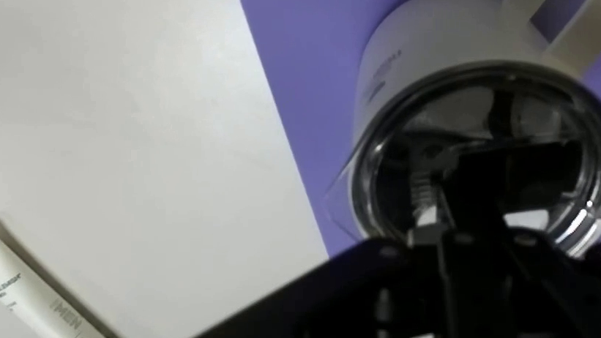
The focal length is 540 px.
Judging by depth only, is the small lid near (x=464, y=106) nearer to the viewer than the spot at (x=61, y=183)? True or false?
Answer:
True.
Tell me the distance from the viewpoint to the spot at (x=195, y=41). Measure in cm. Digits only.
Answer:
25.5
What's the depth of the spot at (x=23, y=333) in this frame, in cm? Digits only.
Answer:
37.2
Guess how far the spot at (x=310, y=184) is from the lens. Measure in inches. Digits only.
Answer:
11.2
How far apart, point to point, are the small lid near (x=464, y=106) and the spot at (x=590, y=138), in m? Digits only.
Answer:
0.039
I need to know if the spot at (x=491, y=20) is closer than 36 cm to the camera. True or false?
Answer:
True.
